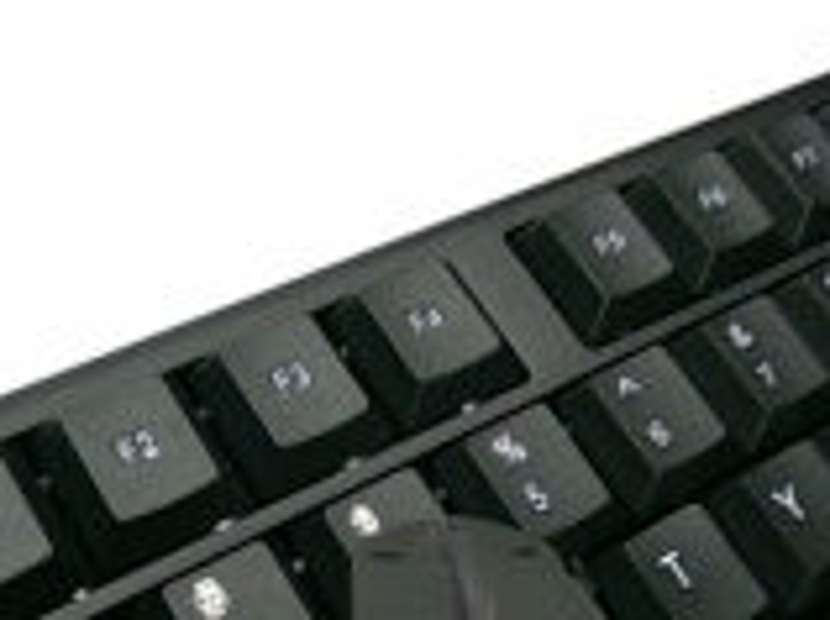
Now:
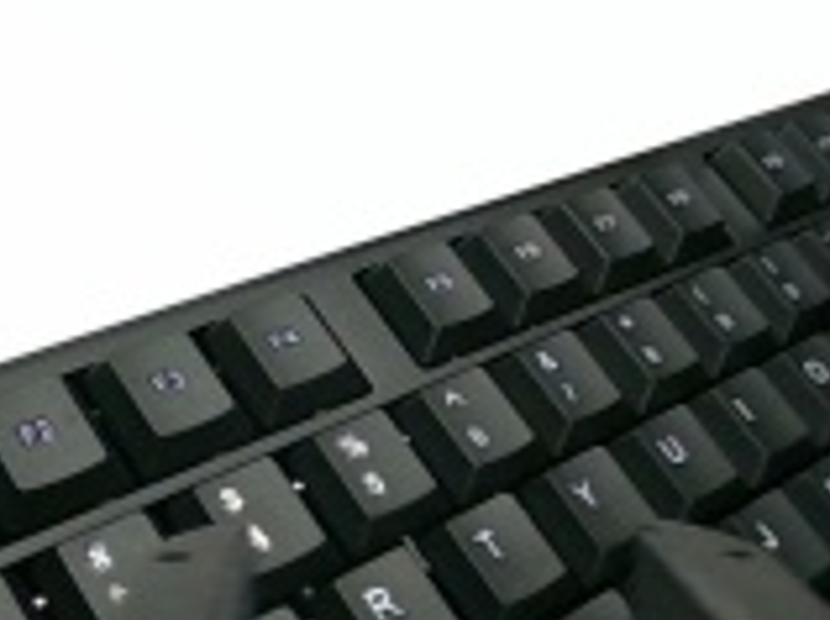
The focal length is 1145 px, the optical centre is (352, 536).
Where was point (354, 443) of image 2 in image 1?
[511, 448]
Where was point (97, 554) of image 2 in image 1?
[208, 595]
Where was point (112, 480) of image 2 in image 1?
[226, 502]
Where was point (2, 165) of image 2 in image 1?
[94, 111]
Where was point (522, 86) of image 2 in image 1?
out of view
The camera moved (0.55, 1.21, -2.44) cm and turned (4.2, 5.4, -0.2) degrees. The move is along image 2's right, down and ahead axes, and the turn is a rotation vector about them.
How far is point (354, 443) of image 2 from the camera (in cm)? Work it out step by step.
In image 1: (511, 448)
Lens distortion: small
Without the rotation = (511, 448) rotated by (-4.2, -5.4, 0.2) degrees = (402, 533)
Shift in y = 533 − 443 = 90 px
Pixels from centre = 533 − 536 = -3 px
Depth = (focal length × move down − pixels from centre × move ahead) ÷ shift = (1145 × 1.21 − (-3) × (-2.44)) ÷ 90 = (1385.45 − 7.32) ÷ 90 = 1378.13 ÷ 90 = 15.3 cm
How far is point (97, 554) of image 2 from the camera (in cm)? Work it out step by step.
In image 1: (208, 595)
Lens distortion: small
Without the rotation = (208, 595) rotated by (-4.2, -5.4, 0.2) degrees = (95, 681)
Shift in y = 681 − 554 = 127 px
Pixels from centre = 681 − 536 = 145 px
Depth = (focal length × move down − pixels from centre × move ahead) ÷ shift = (1145 × 1.21 − 145 × (-2.44)) ÷ 127 = (1385.45 − (-353.8)) ÷ 127 = 1739.25 ÷ 127 = 13.7 cm
